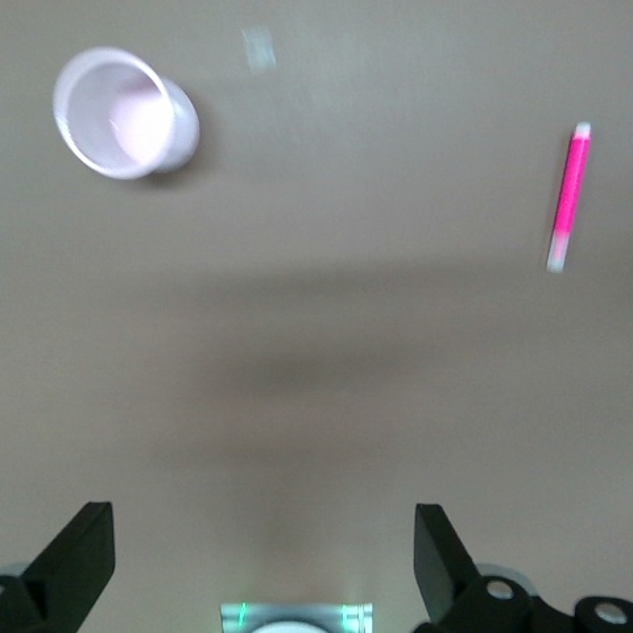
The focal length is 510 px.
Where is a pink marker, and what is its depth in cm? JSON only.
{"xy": [579, 145], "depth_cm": 45.7}
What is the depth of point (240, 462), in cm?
58.5
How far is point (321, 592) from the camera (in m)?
0.634
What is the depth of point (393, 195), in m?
0.483
